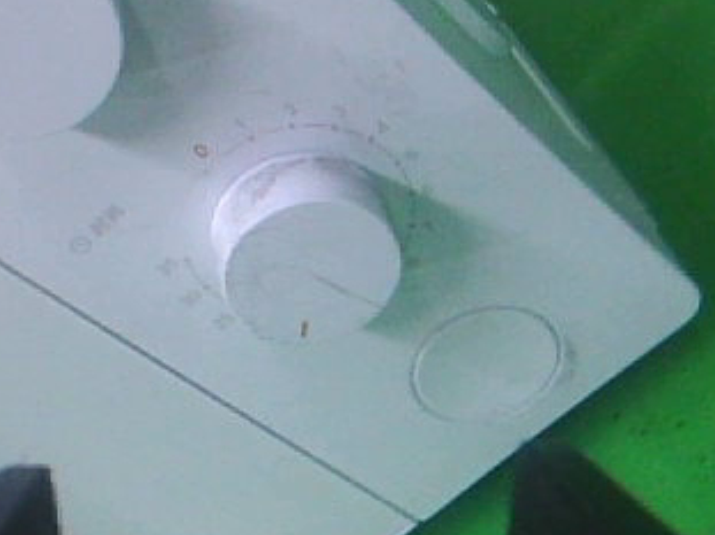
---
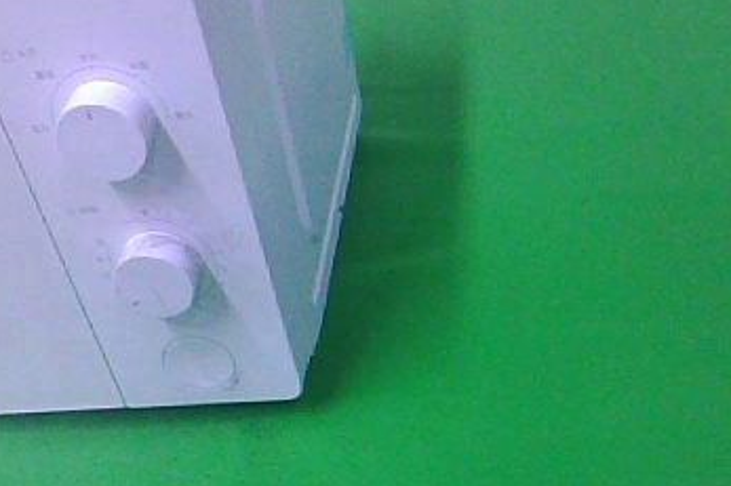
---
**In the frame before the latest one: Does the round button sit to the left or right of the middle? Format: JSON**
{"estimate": "right"}

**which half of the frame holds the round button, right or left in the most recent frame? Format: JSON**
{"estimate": "left"}

